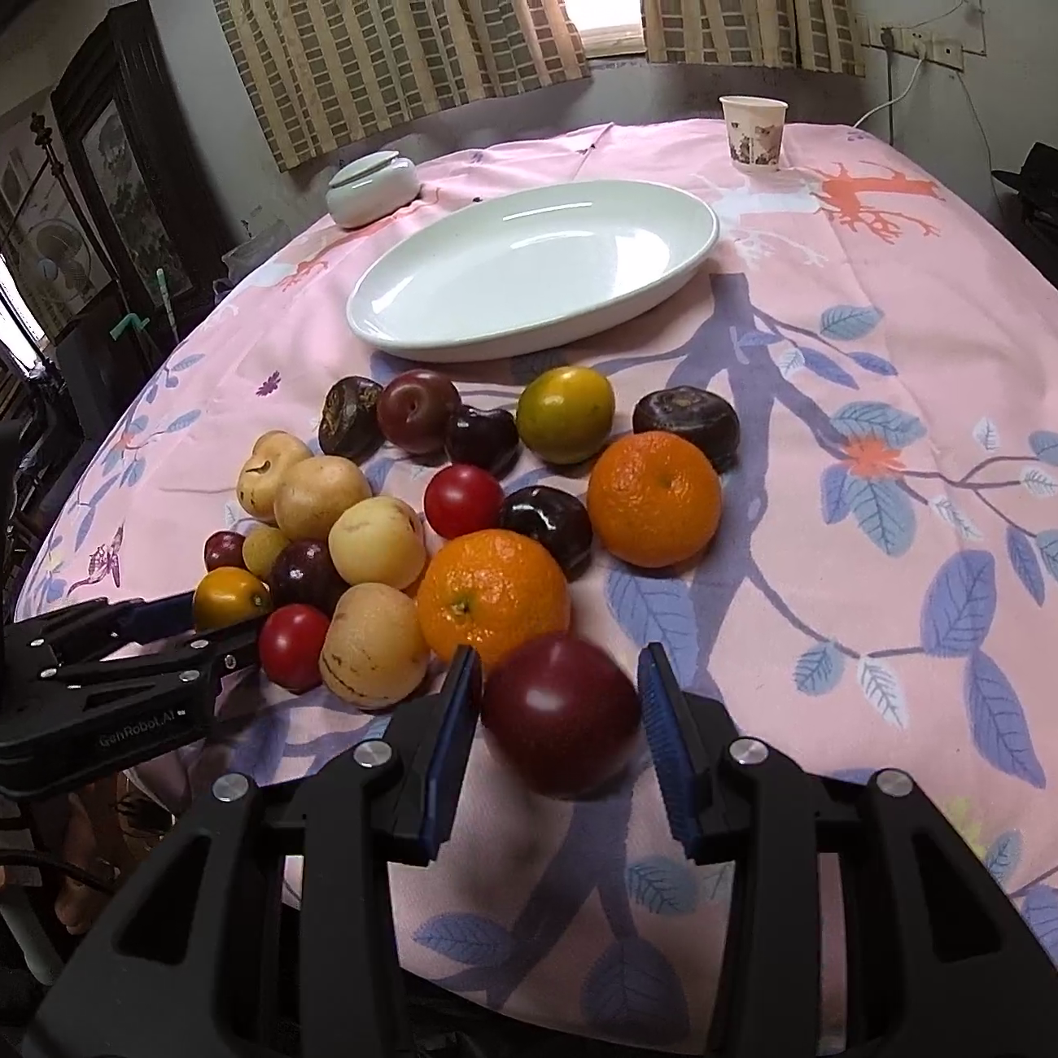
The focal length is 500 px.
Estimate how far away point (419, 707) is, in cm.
9.1
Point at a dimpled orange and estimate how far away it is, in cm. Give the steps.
Location: (493, 599)
Edges: (421, 631), (555, 561)
Size in pixels = √((555 − 421)² + (631 − 561)²) = 151 px
Physical size ≈ 4.5 cm
Distance from the camera = focal length × physical size / size in pixels = 500 × 4.5 / 151 = 14.9 cm
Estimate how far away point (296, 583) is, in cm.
17.5
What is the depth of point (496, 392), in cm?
24.4
